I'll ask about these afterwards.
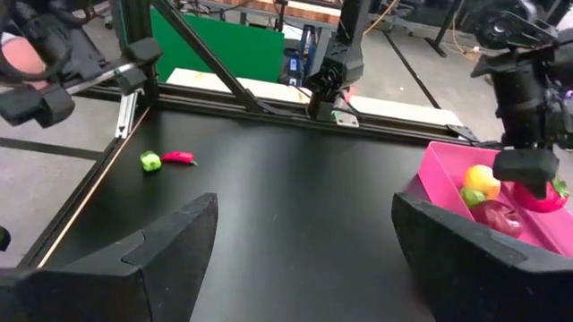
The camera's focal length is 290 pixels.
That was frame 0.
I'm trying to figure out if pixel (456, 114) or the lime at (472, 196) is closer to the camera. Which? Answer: lime at (472, 196)
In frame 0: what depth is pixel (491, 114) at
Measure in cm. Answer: 269.8
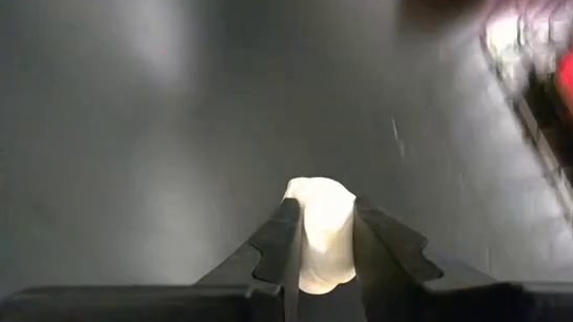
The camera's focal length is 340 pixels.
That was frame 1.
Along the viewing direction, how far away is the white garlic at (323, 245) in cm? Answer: 10.0
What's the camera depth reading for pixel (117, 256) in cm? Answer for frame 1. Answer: 15.5
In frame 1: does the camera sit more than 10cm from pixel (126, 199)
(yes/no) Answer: yes
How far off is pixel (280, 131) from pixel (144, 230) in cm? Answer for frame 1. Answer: 8.3
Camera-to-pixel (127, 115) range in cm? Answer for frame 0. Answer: 51.8
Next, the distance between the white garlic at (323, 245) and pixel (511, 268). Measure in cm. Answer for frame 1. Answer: 13.5
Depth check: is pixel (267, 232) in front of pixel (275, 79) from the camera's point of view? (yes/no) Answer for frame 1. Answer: yes
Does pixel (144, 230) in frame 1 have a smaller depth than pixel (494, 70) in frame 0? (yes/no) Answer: yes
